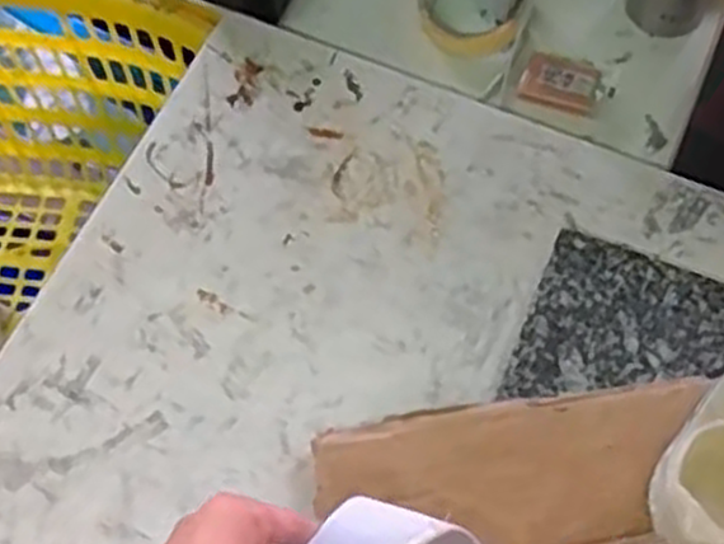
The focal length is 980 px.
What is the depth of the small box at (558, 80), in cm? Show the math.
Edge pixels: (520, 76), (595, 98)
True size: about 6.3 cm
Size in pixels = sqrt((595 - 520)^2 + (98 - 76)^2) = 78 px
Distance = focal length * true size / size in pixels = 980 * 6.3 / 78 = 79.2 cm
